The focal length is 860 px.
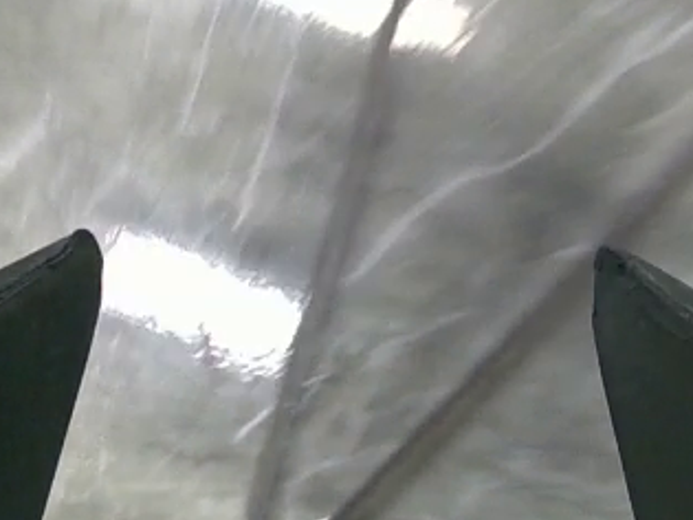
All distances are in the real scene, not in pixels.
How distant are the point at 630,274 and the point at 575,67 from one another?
0.113 m

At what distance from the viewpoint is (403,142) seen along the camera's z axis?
9.12 inches

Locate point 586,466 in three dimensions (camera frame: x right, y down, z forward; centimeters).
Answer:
(6.8, 5.7, 24.8)

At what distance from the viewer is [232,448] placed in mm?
253

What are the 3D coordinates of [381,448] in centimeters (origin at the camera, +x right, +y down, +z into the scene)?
(1.0, 5.2, 25.0)

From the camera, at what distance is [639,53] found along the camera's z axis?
0.732 feet

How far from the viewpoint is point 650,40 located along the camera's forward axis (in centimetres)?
22.2

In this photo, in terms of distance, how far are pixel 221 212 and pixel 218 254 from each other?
12mm

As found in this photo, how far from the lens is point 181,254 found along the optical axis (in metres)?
0.242

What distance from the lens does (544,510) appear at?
251 millimetres

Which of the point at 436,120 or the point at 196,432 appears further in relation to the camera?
the point at 196,432

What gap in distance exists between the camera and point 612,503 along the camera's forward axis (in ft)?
0.819

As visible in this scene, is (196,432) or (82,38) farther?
(196,432)

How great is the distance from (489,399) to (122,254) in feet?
0.361

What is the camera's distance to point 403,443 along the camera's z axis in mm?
250

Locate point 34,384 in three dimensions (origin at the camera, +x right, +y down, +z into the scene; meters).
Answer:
(-0.044, 0.017, 0.127)

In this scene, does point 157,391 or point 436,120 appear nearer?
point 436,120

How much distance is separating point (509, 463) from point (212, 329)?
9.2cm

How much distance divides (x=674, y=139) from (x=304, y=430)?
0.427ft

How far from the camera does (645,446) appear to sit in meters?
0.121

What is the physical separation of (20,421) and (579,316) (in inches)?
6.27
